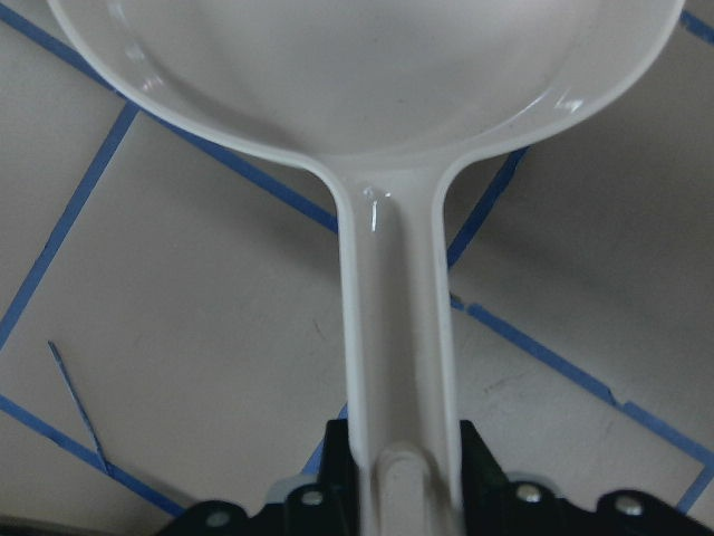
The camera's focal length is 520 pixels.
Guess how far the point at (573, 439) is from the lens. Answer in inches.
=> 14.3 inches
What distance separates the point at (433, 478) from the camera? Answer in inches.
=> 5.2 inches
Depth estimate for the point at (25, 188), please. Answer in inches.
=> 14.1 inches
Range to the point at (595, 498)? Answer in inches.
=> 14.4 inches
Distance from camera to the point at (522, 298): does it exceed 33 inches?
=> Nope
Guess how far the point at (616, 189) is from the lens. Answer in inches.
=> 13.8 inches
